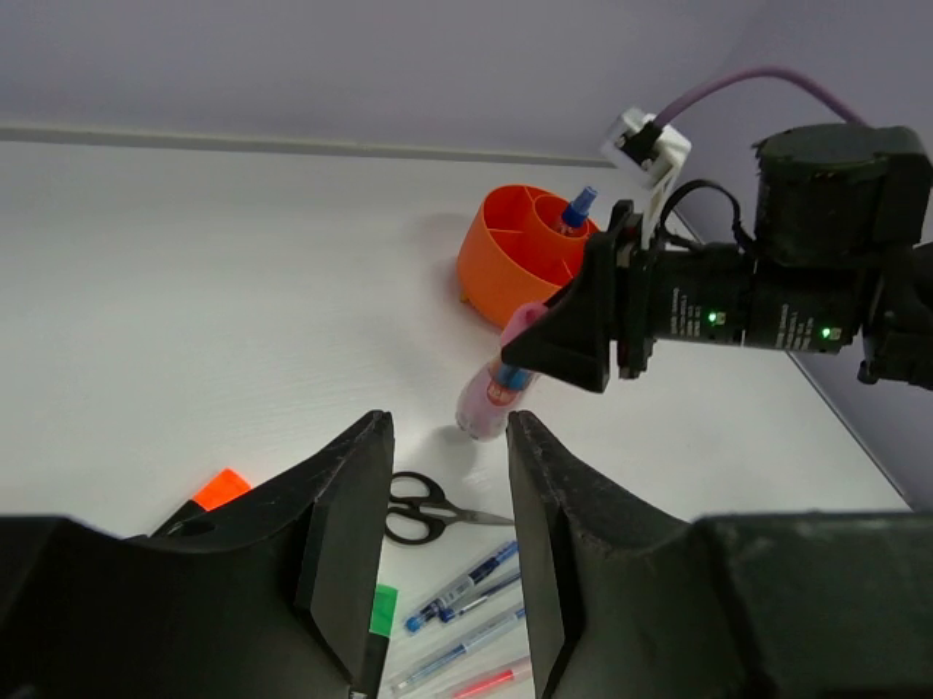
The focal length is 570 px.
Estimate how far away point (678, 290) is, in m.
0.33
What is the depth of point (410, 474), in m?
0.46
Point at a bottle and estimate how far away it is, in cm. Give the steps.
Location: (572, 222)
Edge pixels: (563, 234), (596, 193)
Apparent size = √((596 − 563)² + (234 − 193)²) = 53 px
True size ≈ 4.8 cm
Distance = focal length × true size ÷ apparent size = 570 × 4.8 ÷ 53 = 51.6 cm
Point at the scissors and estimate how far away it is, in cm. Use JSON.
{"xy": [435, 501], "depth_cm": 45.4}
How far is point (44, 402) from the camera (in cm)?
38.7
